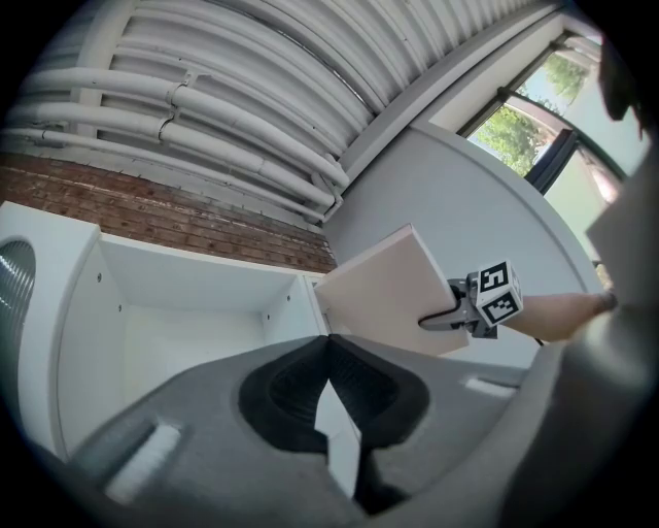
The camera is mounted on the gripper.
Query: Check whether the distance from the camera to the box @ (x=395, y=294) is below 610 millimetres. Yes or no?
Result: Yes
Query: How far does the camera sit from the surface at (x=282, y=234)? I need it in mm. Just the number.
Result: 915
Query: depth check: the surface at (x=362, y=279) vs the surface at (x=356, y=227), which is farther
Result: surface at (x=356, y=227)
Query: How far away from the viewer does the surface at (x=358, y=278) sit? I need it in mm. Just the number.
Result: 287
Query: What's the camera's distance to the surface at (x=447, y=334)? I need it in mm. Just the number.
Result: 266
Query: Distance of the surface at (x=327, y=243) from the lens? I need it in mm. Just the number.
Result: 1228
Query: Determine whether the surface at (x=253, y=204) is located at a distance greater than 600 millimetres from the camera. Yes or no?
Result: Yes
